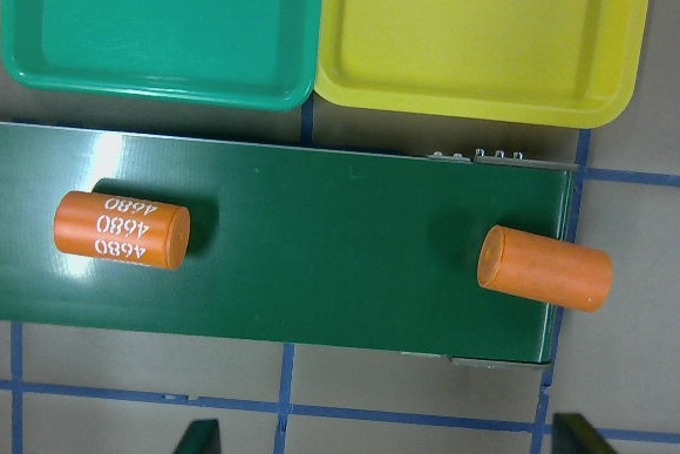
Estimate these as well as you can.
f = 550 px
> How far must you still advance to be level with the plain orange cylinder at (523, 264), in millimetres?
227
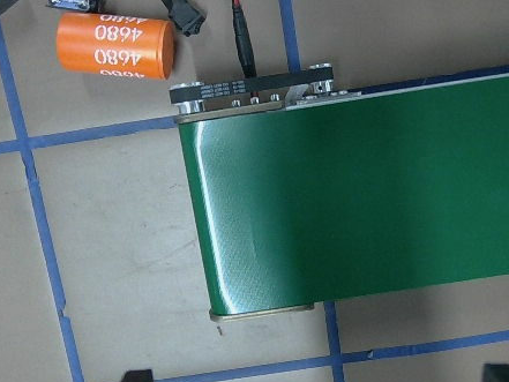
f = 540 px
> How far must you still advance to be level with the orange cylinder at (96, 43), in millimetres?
256
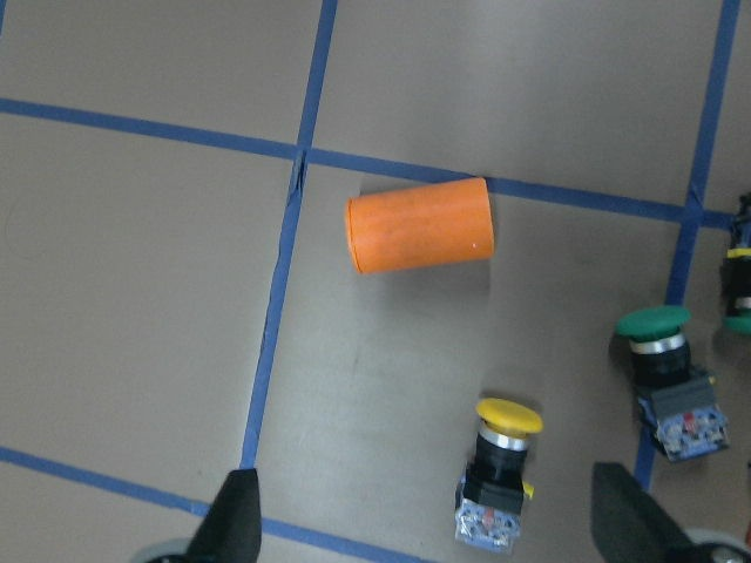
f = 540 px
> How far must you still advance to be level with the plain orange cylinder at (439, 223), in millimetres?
143
